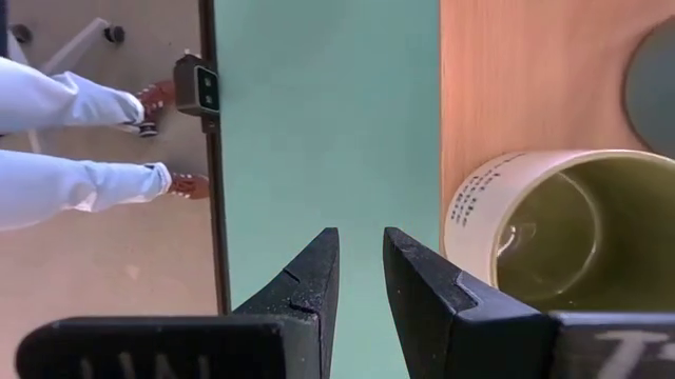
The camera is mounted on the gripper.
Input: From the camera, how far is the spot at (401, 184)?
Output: Approx. 36.7 centimeters.
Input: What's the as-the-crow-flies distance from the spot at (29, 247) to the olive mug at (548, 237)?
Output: Approx. 173.4 centimeters.
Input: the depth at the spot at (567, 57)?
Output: Approx. 21.1 centimeters.
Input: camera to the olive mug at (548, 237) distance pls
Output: Approx. 21.8 centimeters.
